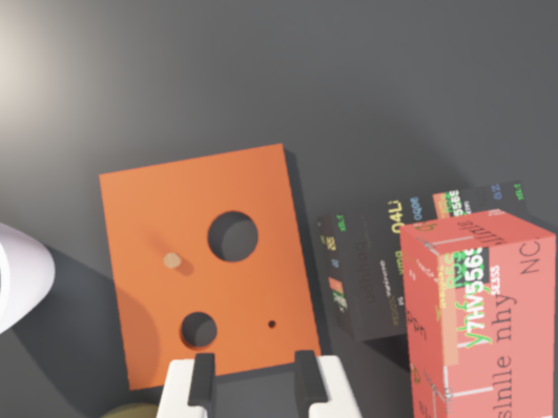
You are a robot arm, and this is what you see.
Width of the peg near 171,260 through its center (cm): 1
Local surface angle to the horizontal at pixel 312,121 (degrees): 0
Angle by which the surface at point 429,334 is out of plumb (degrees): 0
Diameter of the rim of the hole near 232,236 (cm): 3
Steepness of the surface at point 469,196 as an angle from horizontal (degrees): 0
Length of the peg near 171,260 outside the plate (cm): 1
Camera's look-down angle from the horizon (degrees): 84
